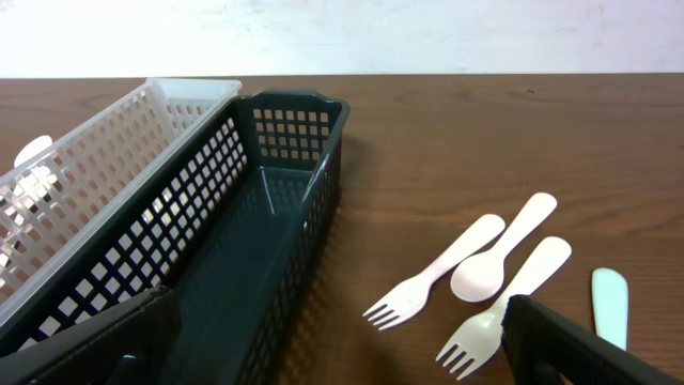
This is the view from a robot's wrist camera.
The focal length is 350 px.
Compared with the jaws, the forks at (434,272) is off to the right.
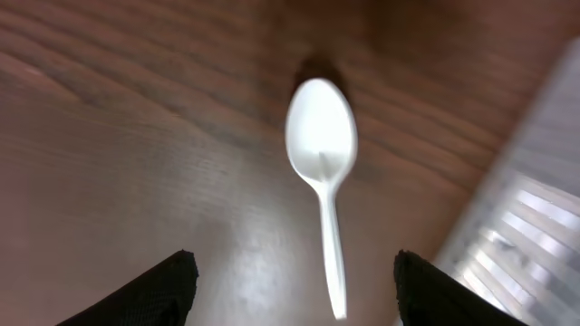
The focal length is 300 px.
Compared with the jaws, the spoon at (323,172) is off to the right.
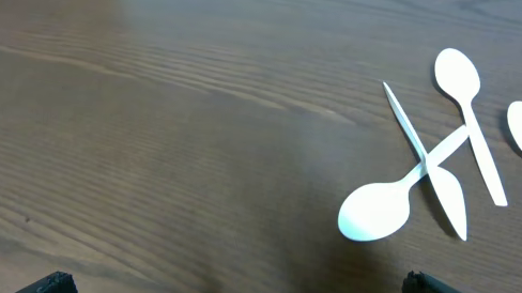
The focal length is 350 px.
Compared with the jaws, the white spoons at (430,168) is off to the right.
